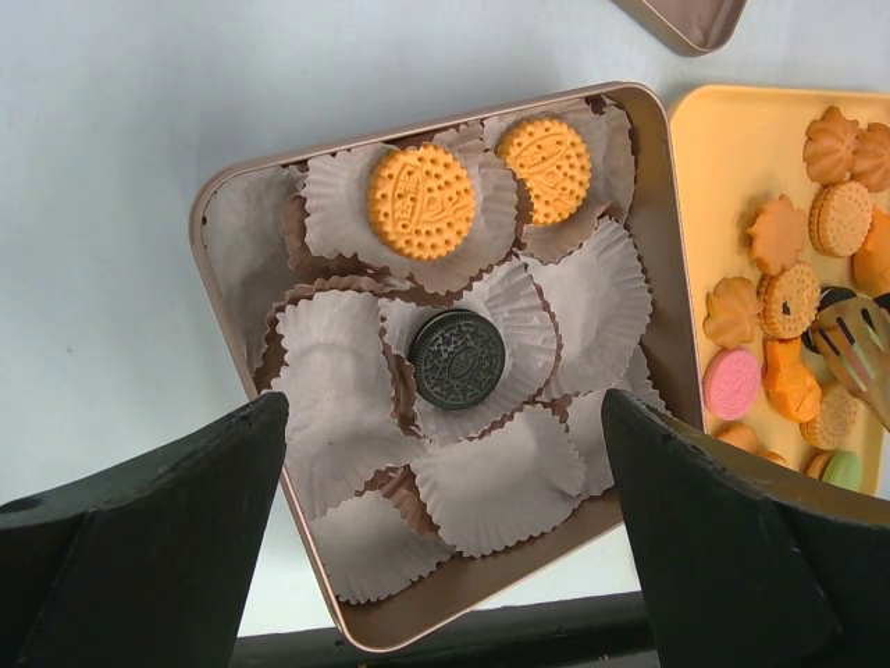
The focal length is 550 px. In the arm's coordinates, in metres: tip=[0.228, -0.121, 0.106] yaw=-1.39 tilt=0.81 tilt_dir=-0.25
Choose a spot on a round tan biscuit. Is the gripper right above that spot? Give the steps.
Round tan biscuit: pixel (422, 195)
Where the gripper would land: (359, 349)
Gap right in the picture ≈ 0.026 m
Gap up in the picture ≈ 0.064 m
Picture right, in the arm's axes = (cos(yaw), sin(yaw)) = (cos(-1.39), sin(-1.39)) = (0.180, -0.984)
Picture up, in the arm's axes = (-sin(yaw), cos(yaw)) = (0.984, 0.180)
Move = gap right × picture right + gap up × picture up = 0.026 × (0.180, -0.984) + 0.064 × (0.984, 0.180) = (0.068, -0.014) m
New position = tip + move = (0.228, -0.121) + (0.068, -0.014) = (0.296, -0.135) m
Distance to move = √(0.068² + (-0.014)²) = 0.069 m
Lined up (within 0.02 m)? 0.069 ≥ 0.02, so no
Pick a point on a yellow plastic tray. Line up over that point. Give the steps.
Yellow plastic tray: pixel (740, 138)
Where the gripper would land: (359, 349)
Gap right in the picture ≈ 0.223 m
Gap up in the picture ≈ 0.105 m
Picture right, in the arm's axes = (cos(yaw), sin(yaw)) = (cos(-1.39), sin(-1.39)) = (0.180, -0.984)
Picture up, in the arm's axes = (-sin(yaw), cos(yaw)) = (0.984, 0.180)
Move = gap right × picture right + gap up × picture up = 0.223 × (0.180, -0.984) + 0.105 × (0.984, 0.180) = (0.143, -0.201) m
New position = tip + move = (0.228, -0.121) + (0.143, -0.201) = (0.371, -0.322) m
Distance to move = √(0.143² + (-0.201)²) = 0.247 m
Lined up before moving (within 0.02 m)? 0.247 ≥ 0.02, so no
